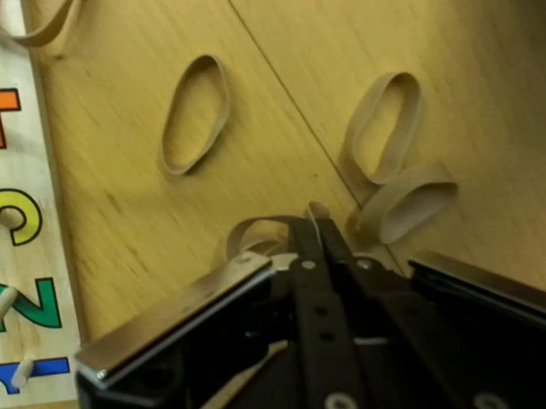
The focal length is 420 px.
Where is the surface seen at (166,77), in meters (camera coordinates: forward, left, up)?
(0.179, 0.046, 0.055)

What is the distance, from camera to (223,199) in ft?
0.663

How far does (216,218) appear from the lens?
0.670ft

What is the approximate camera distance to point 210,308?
0.341ft

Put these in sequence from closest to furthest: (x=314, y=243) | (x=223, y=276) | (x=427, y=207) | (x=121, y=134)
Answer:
1. (x=223, y=276)
2. (x=314, y=243)
3. (x=121, y=134)
4. (x=427, y=207)

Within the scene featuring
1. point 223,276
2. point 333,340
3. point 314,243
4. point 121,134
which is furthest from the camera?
point 121,134

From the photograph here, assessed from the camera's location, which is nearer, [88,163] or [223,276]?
[223,276]

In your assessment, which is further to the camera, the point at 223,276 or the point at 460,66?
the point at 460,66

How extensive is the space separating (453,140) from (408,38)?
0.056 m

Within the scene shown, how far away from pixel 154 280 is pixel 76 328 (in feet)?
0.142

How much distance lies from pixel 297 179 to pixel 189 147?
5.4cm

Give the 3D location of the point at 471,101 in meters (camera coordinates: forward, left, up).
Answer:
(0.209, -0.096, 0.050)

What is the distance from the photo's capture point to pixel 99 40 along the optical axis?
169 millimetres

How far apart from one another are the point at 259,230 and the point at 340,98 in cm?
7.5

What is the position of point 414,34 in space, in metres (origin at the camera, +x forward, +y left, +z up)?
(0.194, -0.064, 0.077)

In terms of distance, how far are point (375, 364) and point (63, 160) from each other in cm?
15.8

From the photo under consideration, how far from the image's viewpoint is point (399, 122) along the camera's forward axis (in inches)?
8.10

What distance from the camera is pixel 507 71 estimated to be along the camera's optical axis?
208 mm

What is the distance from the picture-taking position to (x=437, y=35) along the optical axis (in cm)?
19.6

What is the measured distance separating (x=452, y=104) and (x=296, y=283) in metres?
0.142

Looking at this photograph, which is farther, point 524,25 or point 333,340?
point 524,25

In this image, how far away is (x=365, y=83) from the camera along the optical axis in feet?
0.646

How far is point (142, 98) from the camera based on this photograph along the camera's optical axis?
18.0 centimetres
